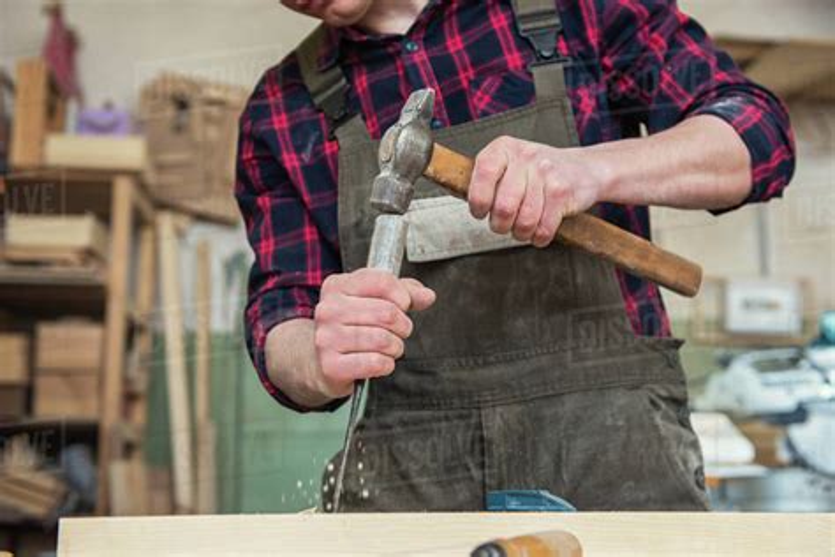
Prompt: I'd like to know the distance between the shirt sleeve located at (x=273, y=245) and the hammer located at (x=457, y=173). [feet] Format: JSON
Response: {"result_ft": 1.0}

Prompt: I'd like to know the distance between point (x=332, y=349) and point (x=261, y=145). [feet] Format: JSON
Response: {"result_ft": 1.1}

Prompt: I'd like to know the distance between point (x=395, y=83) and point (x=610, y=469). [feet] Format: JSON
Response: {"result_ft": 1.5}

